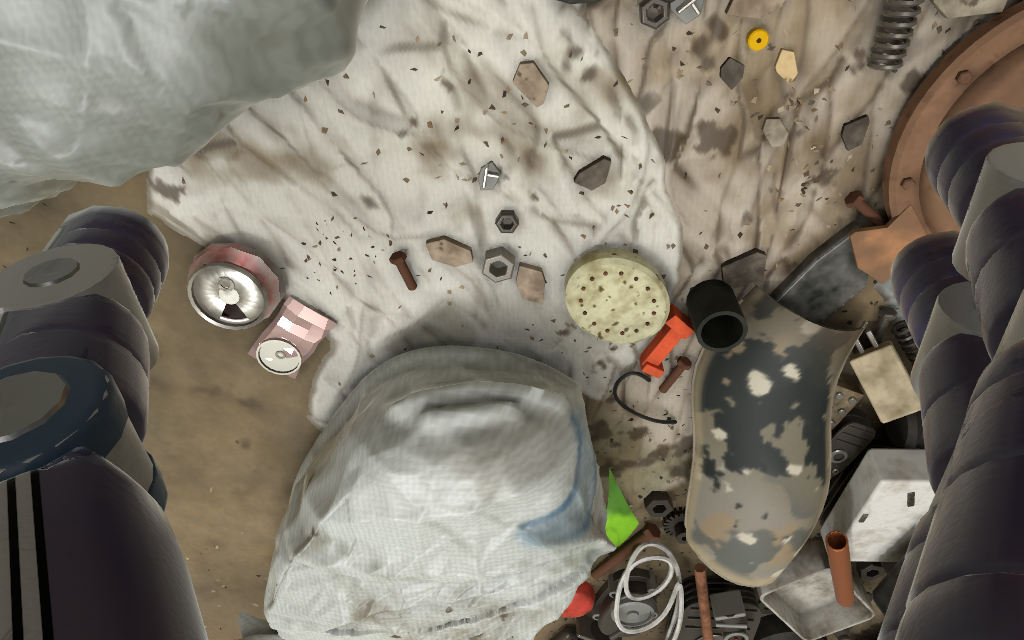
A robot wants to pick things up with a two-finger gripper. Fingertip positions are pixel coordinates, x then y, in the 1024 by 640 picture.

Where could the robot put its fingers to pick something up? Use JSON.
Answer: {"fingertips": [[468, 259], [530, 263]]}

